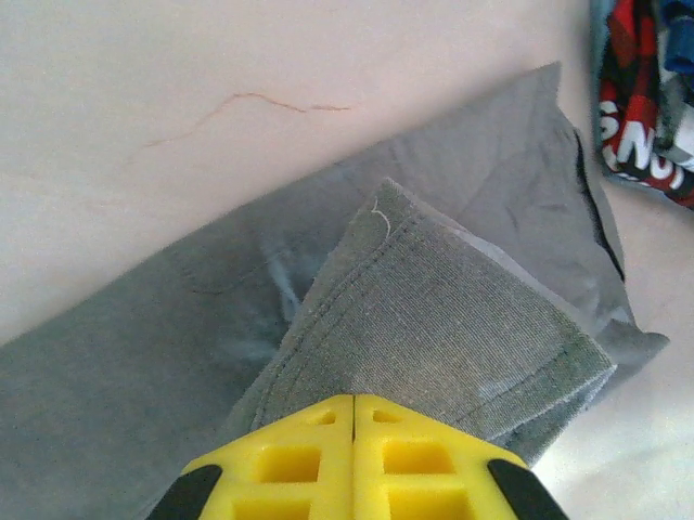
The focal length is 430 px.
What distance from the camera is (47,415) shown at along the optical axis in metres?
0.157

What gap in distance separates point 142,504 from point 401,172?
21.3 cm

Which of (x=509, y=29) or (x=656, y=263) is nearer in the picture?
(x=509, y=29)

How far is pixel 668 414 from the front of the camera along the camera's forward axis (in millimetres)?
459

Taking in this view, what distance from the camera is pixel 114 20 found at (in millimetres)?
184

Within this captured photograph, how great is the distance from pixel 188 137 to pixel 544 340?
0.174 meters

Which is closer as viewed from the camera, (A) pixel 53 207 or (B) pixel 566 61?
(A) pixel 53 207

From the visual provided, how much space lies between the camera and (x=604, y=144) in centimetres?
38.9

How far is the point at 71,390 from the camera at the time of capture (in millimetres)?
162

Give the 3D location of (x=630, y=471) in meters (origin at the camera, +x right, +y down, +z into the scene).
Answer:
(0.273, 0.205, 0.407)

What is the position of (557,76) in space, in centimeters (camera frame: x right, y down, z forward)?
(17.0, -14.8, 34.1)

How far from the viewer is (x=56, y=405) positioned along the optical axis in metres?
0.159

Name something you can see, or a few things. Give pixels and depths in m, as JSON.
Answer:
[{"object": "grey shirt", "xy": [434, 326], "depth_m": 0.101}]

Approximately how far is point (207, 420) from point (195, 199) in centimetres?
10.0

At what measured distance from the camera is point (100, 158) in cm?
17.8

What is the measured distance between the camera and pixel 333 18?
0.814 ft

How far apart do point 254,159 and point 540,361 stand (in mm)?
167

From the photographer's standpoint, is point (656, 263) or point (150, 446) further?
point (656, 263)
